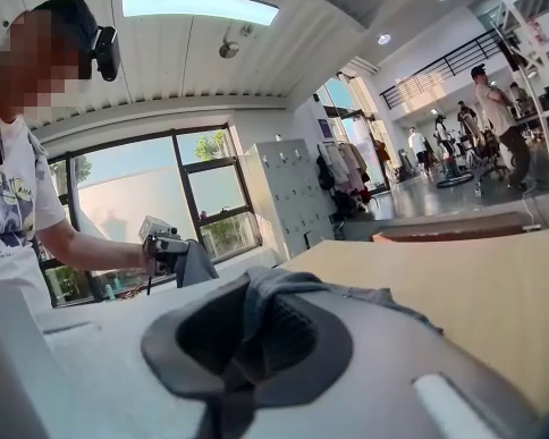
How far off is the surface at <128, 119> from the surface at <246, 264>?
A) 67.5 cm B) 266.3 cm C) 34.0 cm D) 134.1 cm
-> B
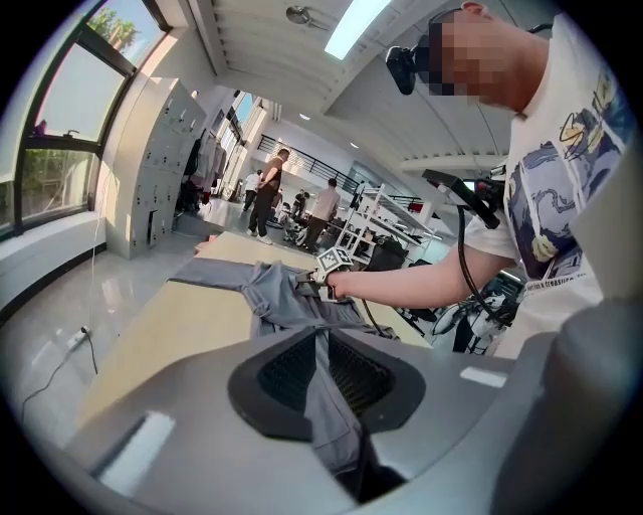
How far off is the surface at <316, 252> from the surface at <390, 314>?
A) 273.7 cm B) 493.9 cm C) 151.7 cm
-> A
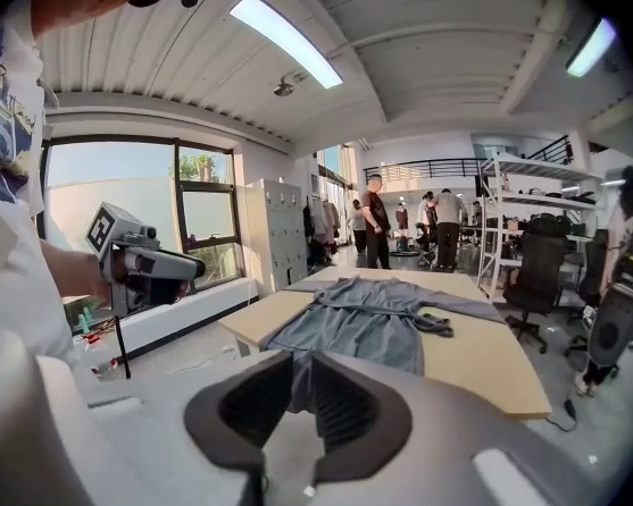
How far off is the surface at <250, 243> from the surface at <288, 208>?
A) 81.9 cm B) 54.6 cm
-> A
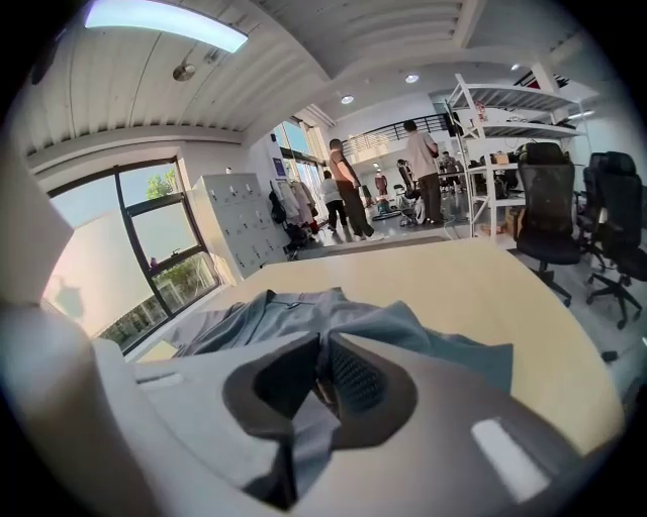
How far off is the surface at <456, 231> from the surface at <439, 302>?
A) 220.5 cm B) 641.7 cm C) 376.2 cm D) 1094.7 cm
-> A
